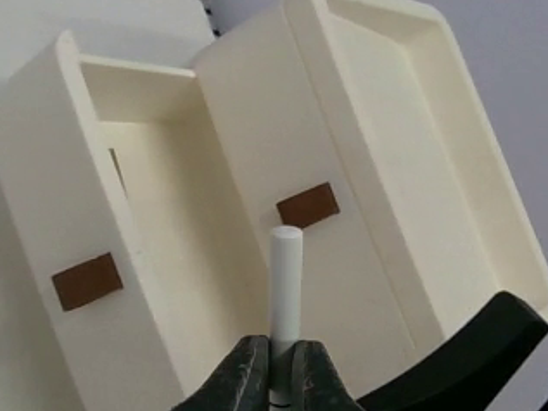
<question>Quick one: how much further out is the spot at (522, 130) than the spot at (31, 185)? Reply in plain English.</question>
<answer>The gap is 33.1 cm.</answer>
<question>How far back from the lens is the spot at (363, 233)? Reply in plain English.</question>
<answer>Roughly 39.9 cm from the viewpoint.</answer>
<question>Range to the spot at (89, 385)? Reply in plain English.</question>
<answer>Its depth is about 36.4 cm.</answer>
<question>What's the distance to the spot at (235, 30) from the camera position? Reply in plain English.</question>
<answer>Roughly 45.1 cm.</answer>
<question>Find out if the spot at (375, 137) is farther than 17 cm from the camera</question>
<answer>yes</answer>
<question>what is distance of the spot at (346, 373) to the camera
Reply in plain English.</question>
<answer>Its depth is about 39.7 cm.</answer>
